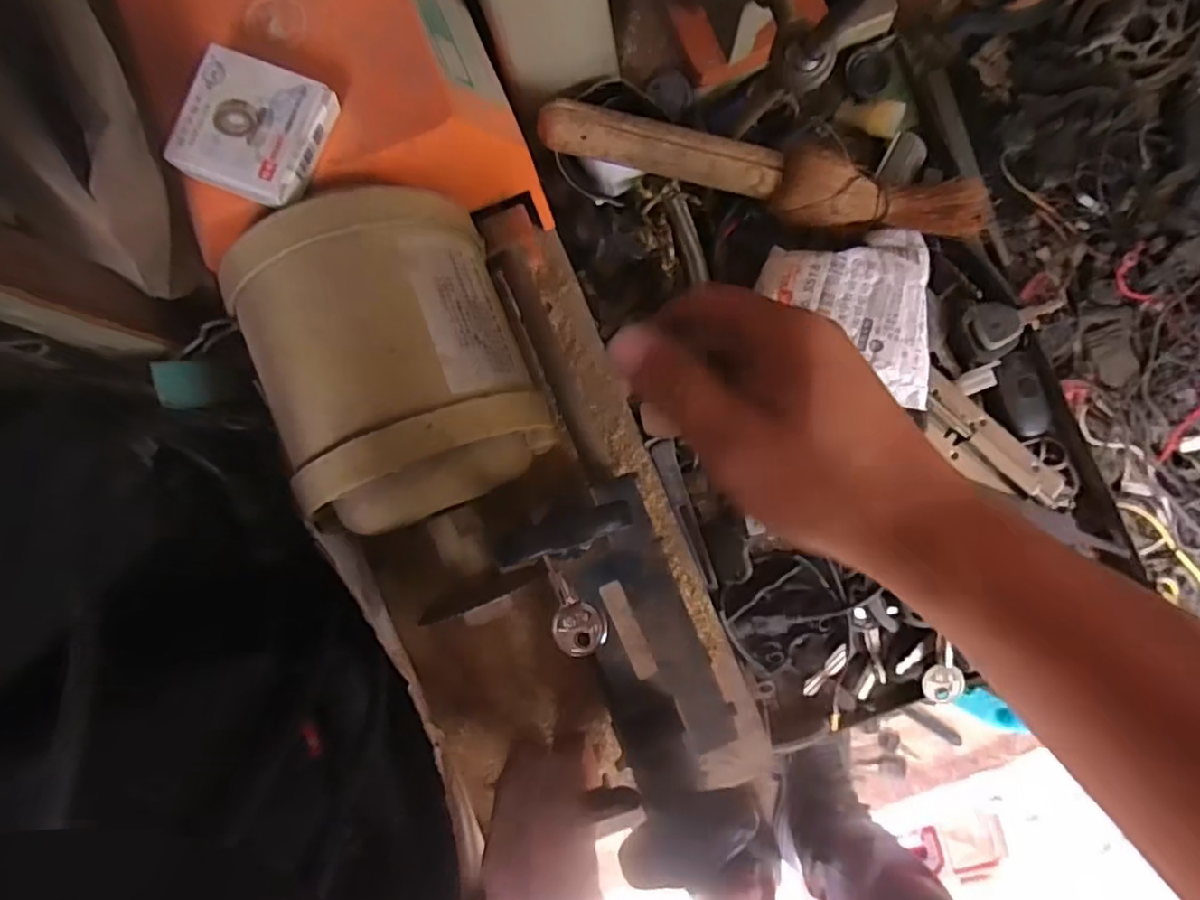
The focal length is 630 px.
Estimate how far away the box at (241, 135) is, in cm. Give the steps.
Endpoints: (184, 101), (320, 156)
Physical span ≈ 5.4 cm
Span in the image = √((320 - 184)² + (156 - 101)²) = 147 px
Depth = focal length × physical span / span in the image = 630 × 5.4 / 147 = 23.1 cm
